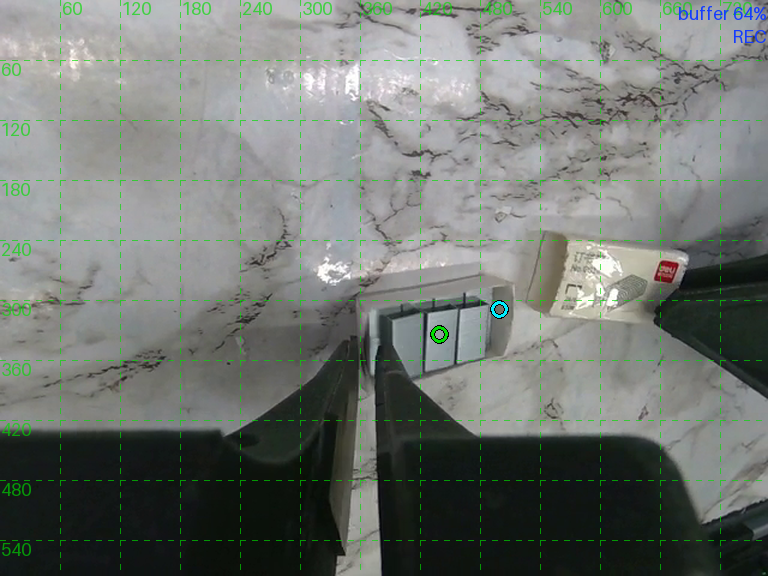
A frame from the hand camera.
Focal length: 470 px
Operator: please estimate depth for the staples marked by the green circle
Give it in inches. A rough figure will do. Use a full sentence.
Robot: From the viewpoint of this photo, the staples marked by the green circle is 6 inches away.
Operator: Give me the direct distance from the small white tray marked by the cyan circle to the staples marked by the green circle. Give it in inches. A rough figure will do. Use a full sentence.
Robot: The straight-line distance between the small white tray marked by the cyan circle and the staples marked by the green circle is 1 inch.
